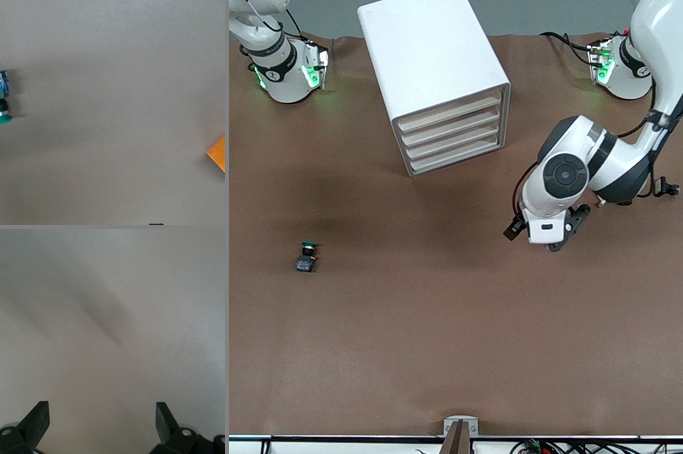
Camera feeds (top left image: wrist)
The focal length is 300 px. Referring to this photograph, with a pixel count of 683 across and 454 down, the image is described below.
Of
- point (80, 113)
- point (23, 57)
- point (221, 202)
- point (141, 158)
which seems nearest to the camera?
point (23, 57)

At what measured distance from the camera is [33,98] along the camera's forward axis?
46.7cm

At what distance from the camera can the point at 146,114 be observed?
19.29 inches

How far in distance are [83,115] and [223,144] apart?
0.226m

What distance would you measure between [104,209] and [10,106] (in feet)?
0.806

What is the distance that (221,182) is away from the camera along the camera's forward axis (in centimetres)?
53.7

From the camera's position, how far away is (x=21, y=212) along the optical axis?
522 millimetres

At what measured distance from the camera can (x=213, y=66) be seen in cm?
47.8

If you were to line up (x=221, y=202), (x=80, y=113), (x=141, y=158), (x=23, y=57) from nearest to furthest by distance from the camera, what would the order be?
(x=23, y=57) → (x=80, y=113) → (x=141, y=158) → (x=221, y=202)

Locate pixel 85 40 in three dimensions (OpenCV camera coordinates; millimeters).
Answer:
(-41, -107, 450)

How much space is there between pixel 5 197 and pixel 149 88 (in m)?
0.309

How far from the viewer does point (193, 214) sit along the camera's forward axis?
552 mm

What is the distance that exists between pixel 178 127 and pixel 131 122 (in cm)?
7.7

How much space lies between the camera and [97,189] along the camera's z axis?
522 mm

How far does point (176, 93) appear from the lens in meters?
0.485

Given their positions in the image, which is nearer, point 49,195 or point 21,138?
point 21,138

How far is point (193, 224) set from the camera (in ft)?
1.831

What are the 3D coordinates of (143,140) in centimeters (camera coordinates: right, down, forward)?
(4.9, 4.6, 50.3)

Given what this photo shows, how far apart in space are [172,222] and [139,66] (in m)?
0.289

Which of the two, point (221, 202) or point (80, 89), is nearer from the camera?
point (80, 89)

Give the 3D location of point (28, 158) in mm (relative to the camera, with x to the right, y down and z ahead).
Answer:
(-141, 78, 495)

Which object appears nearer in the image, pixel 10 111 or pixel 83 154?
pixel 10 111

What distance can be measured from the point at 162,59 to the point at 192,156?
0.172m
